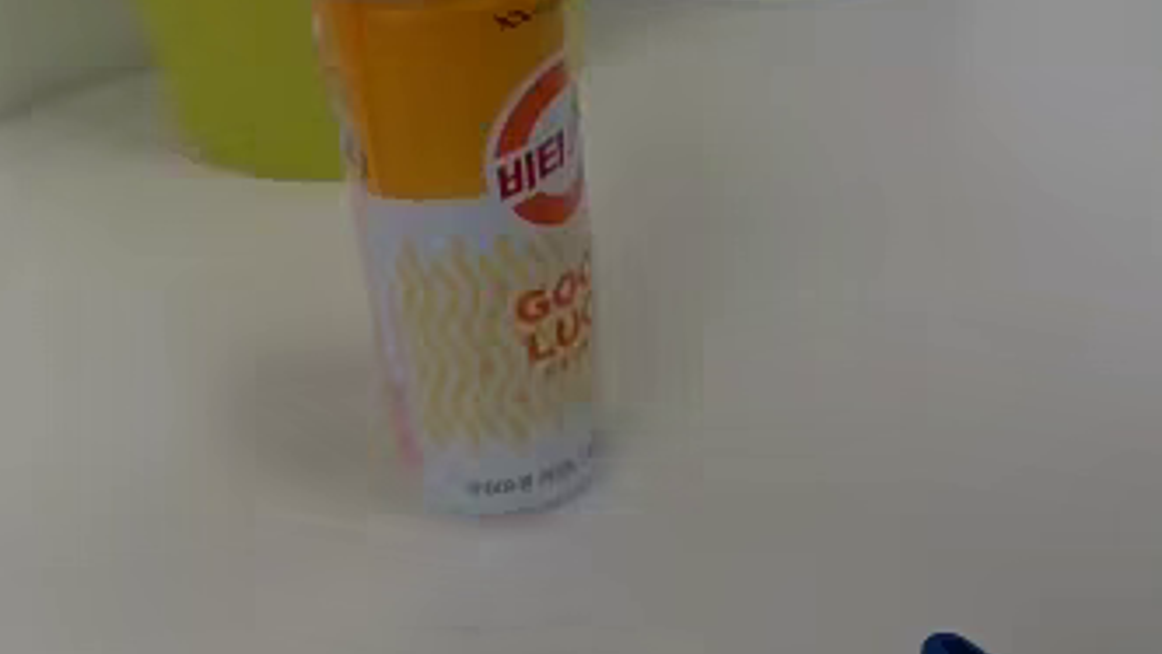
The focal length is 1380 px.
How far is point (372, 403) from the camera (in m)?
0.369
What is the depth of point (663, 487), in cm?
32.4
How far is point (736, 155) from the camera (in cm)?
45.5
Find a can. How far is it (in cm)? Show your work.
Location: (463, 201)
Edge pixels: (358, 217), (587, 189)
Apparent size = sqrt((587 - 358)^2 + (217 - 189)^2) = 231 px
True size ≈ 4.8 cm
Distance from the camera = focal length * true size / apparent size = 1380 * 4.8 / 231 = 28.7 cm
